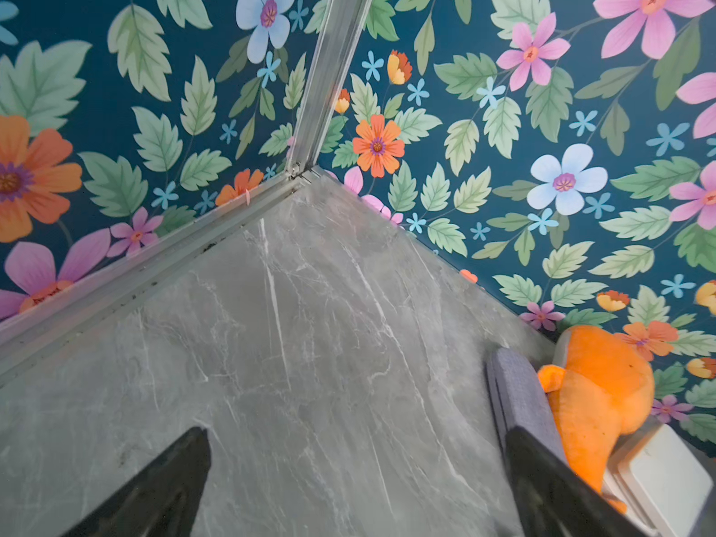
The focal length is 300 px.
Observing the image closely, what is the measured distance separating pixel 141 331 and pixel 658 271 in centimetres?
59.7

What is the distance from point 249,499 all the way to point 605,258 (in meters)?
0.495

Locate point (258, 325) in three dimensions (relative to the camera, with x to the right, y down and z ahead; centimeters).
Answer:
(-9.8, 5.2, 29.8)

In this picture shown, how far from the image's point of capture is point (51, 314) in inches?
9.95

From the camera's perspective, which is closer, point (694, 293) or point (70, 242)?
point (70, 242)

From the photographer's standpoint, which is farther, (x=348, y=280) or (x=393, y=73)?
(x=393, y=73)

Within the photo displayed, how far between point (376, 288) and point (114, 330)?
26.7 centimetres

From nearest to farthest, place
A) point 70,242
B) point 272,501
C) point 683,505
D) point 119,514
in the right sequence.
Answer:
point 119,514, point 272,501, point 70,242, point 683,505

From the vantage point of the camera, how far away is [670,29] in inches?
11.80

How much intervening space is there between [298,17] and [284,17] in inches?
1.02

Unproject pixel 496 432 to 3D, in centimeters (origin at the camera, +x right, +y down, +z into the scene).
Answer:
(15.4, 17.2, 33.4)

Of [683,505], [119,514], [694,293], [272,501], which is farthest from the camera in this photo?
[694,293]

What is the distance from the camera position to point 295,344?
0.302 metres

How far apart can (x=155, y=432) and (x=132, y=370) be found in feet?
0.162

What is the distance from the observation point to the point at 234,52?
31.1cm

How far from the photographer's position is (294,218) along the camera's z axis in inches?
16.22

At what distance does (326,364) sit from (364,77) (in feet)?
1.245

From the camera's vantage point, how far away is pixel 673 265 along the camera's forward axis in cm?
38.4

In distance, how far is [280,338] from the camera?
0.299 metres

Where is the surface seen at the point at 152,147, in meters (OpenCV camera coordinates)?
(-0.196, -0.108, 0.291)

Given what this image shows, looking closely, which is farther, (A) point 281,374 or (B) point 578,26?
(B) point 578,26

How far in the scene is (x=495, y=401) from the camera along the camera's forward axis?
34.5 cm

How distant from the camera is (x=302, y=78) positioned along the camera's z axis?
433mm
